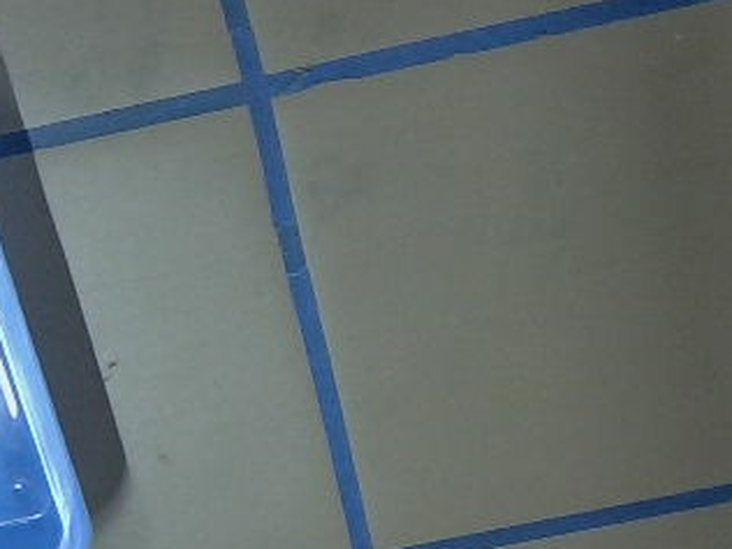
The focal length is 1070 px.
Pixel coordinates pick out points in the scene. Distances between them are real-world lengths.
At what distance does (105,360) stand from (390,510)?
155 millimetres

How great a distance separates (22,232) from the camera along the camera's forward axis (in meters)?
0.473

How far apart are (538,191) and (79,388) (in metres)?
0.229

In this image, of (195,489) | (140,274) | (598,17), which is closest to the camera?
(598,17)

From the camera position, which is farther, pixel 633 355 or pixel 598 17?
pixel 633 355

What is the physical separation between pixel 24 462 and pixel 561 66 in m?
0.308

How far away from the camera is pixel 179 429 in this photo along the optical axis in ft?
1.667

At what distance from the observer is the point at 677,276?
0.489 meters

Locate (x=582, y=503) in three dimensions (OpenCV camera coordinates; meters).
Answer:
(0.105, 0.111, 0.527)

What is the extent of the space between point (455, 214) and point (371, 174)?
0.041 m

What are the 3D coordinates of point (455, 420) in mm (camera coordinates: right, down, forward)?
(42, 69, 510)

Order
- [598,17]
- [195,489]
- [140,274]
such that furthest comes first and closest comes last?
1. [195,489]
2. [140,274]
3. [598,17]

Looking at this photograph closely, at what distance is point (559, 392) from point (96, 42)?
26.2cm

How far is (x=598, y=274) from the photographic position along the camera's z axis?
1.598 feet

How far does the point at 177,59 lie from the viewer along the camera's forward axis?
45.0 centimetres

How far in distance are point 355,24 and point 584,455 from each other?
23.2cm

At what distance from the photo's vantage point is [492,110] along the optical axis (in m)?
0.461

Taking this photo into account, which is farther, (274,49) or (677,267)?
(677,267)

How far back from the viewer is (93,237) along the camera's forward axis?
47.5 cm

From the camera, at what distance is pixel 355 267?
483 mm

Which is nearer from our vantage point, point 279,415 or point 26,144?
point 26,144

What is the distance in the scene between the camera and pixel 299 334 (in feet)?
1.620

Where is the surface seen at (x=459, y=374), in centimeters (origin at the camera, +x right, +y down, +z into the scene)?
(4.4, 4.6, 50.2)
